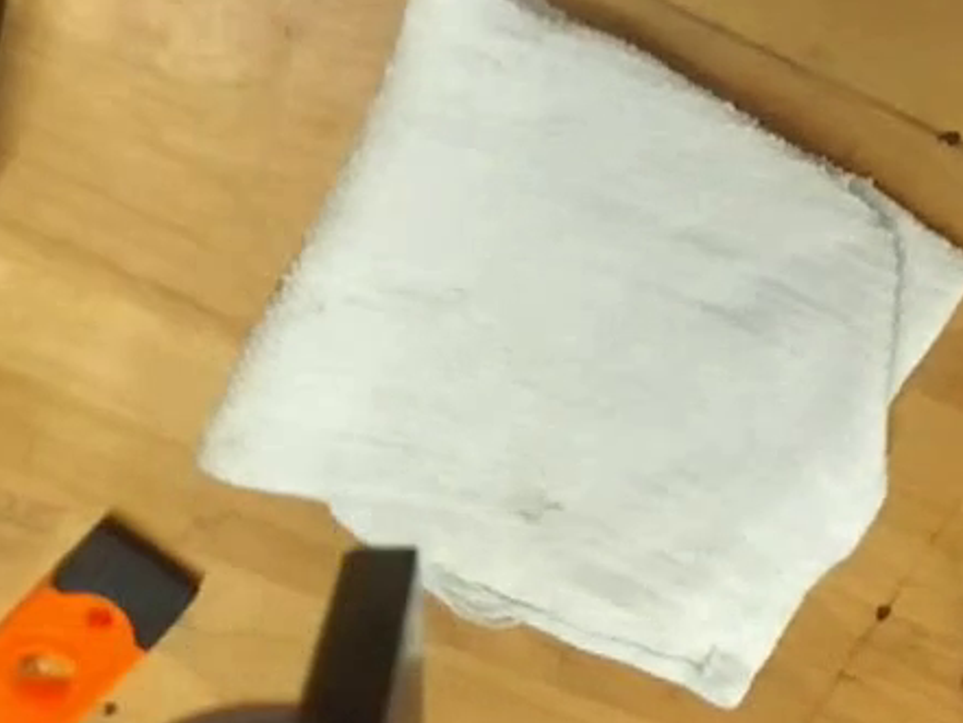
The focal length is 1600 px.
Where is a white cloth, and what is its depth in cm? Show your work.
Location: (608, 313)
Endpoints: (318, 223), (884, 481)
Span in pixels = √((884 - 318)² + (481 - 223)²) = 622 px
True span ≈ 18.3 cm
Depth = focal length · true span / span in pixels = 1600 · 18.3 / 622 = 47.1 cm
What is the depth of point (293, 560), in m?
0.530
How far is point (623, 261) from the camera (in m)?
0.461
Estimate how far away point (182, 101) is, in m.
0.458
